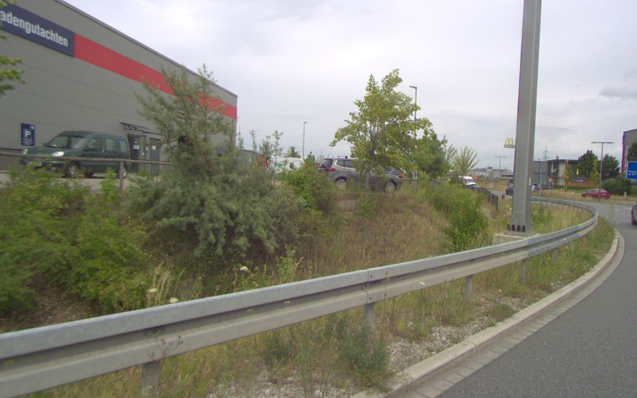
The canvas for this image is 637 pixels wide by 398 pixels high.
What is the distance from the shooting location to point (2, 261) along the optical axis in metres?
6.43

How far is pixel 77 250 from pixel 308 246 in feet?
18.6

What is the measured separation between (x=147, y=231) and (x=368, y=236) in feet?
23.4

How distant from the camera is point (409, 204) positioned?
52.9ft

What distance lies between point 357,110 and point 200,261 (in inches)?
376

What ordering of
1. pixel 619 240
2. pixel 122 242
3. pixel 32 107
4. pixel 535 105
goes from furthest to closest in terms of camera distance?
pixel 32 107
pixel 619 240
pixel 535 105
pixel 122 242

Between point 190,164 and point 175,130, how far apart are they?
0.95 metres

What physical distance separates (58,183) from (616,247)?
13398mm

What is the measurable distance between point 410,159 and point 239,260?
7.17 meters

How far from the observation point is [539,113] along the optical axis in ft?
36.1

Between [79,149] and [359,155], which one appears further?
[79,149]

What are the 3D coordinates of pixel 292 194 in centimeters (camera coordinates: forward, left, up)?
(1106, 68, 11)

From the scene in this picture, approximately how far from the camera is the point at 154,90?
8900 millimetres

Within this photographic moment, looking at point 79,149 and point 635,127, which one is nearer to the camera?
point 79,149

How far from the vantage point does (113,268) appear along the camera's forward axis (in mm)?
6994

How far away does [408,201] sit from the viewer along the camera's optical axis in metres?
16.3

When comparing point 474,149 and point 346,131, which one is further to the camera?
point 474,149

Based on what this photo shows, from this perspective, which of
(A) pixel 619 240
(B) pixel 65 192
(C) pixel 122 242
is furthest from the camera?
(A) pixel 619 240

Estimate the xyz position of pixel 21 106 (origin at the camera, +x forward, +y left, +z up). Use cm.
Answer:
(1613, 1119, 338)

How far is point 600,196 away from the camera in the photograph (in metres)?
46.6

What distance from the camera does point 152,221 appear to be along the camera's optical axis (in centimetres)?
892

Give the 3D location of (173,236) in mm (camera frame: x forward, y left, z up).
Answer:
(8996, 3092, -764)

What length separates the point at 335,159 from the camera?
19888 mm
